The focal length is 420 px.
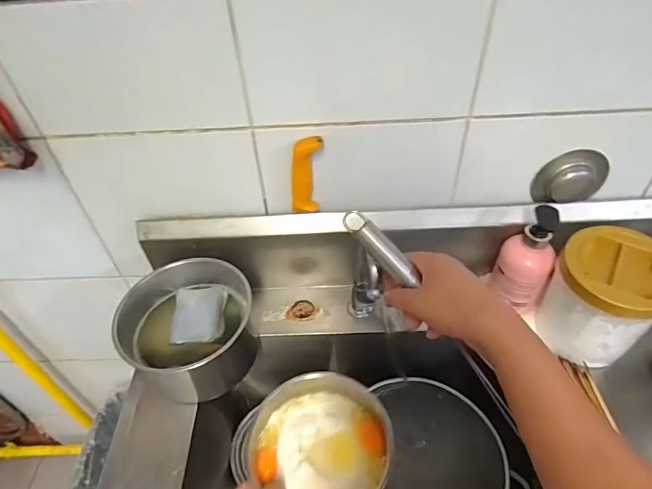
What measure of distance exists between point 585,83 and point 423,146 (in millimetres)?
414

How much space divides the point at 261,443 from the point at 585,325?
1.543 ft

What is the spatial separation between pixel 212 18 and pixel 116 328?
1.412 ft

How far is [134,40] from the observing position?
1.722ft

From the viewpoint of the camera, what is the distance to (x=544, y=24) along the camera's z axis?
2.587 ft

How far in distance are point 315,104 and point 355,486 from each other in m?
0.498

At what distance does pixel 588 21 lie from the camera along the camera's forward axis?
73.4cm

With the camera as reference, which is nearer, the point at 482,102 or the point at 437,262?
the point at 437,262

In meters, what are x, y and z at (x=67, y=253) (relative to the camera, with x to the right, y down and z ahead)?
(-0.545, 0.018, 0.883)

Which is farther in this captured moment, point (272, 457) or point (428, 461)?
point (428, 461)

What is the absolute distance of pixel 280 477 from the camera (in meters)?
0.513

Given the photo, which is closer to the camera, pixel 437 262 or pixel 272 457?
pixel 437 262

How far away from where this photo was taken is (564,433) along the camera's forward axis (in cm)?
32.0

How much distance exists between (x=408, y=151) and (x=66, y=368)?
0.974 metres

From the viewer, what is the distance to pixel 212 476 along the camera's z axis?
778mm

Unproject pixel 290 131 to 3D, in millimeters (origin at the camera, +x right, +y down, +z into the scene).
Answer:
(-52, -164, 613)

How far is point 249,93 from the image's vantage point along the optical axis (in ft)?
1.851

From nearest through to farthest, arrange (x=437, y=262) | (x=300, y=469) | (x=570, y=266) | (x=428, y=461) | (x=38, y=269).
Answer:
(x=437, y=262) < (x=300, y=469) < (x=570, y=266) < (x=428, y=461) < (x=38, y=269)

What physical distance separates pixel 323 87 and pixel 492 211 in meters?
0.340

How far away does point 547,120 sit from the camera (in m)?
0.618

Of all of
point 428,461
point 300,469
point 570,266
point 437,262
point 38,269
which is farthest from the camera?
point 38,269

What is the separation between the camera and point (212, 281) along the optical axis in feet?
2.351

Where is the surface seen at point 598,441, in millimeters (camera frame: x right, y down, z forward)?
(197, 142, 308)
